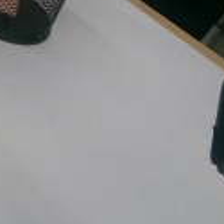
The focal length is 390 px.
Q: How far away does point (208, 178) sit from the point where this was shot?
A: Estimated at 28.4 centimeters.
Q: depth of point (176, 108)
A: 33.5 centimeters.
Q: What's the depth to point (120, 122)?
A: The depth is 27.9 centimeters.
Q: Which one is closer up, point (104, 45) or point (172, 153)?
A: Point (172, 153) sits closer.
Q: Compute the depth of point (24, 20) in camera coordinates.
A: Approximately 27.2 centimeters.
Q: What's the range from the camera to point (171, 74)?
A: Approximately 38.1 centimeters.
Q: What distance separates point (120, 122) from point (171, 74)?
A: About 12.0 centimeters.
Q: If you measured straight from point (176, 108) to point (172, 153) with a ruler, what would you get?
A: Straight line: 6.1 centimeters.
